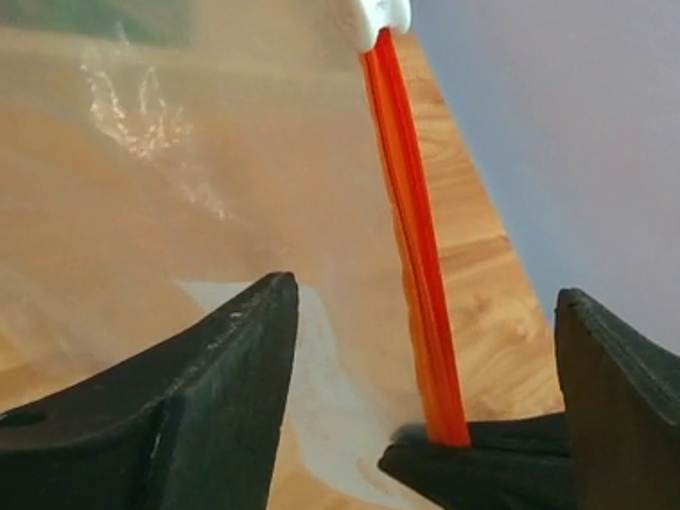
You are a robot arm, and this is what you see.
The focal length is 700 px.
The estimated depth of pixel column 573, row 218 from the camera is 74.2 centimeters.
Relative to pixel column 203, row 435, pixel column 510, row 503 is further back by 10.7 centimeters.
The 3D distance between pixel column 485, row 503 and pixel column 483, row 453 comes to 1.6 centimeters.
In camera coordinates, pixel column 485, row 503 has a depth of 20.8 centimeters.
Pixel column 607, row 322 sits 11.7 centimeters from the camera.
